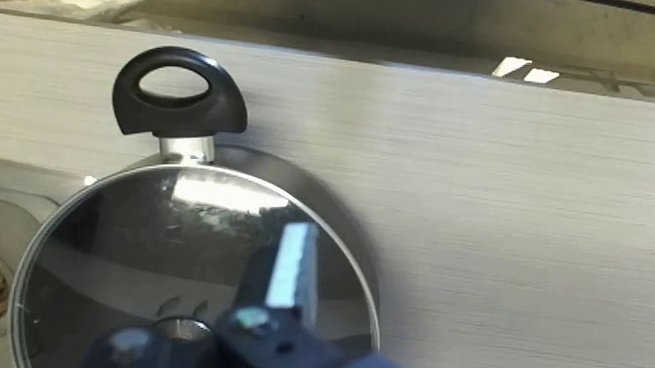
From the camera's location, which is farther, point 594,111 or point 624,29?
point 624,29

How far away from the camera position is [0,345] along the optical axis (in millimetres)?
822

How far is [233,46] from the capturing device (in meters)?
0.514

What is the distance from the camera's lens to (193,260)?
0.446 meters

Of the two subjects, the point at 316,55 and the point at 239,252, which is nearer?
the point at 239,252

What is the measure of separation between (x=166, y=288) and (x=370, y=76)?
208mm

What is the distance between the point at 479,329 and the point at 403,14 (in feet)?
3.142

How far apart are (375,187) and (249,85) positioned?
0.123m

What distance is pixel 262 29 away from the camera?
142.4 cm

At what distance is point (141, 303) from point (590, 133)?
0.340 metres

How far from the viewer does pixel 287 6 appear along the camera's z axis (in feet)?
4.606

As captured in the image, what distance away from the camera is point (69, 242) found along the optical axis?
453 mm

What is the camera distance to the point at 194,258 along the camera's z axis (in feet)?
1.464

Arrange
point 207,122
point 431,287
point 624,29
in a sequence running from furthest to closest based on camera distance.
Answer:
point 624,29 → point 431,287 → point 207,122

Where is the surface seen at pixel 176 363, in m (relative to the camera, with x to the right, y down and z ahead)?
(-0.023, 0.028, 0.109)

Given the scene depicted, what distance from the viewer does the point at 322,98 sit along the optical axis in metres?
0.514

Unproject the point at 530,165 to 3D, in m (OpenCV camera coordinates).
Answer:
(0.154, -0.014, 0.506)

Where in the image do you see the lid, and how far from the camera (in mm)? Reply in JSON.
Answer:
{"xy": [128, 246], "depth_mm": 450}
